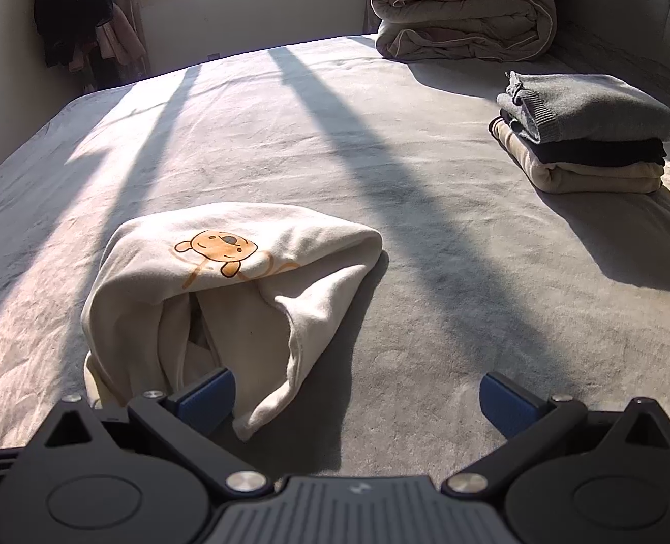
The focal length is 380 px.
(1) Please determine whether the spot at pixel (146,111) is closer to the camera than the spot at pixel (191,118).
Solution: no
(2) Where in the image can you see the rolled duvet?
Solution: (462,16)
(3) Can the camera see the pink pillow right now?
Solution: no
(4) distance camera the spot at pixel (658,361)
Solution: 19.0 cm
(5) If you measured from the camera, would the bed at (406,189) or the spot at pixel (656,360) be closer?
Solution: the spot at pixel (656,360)
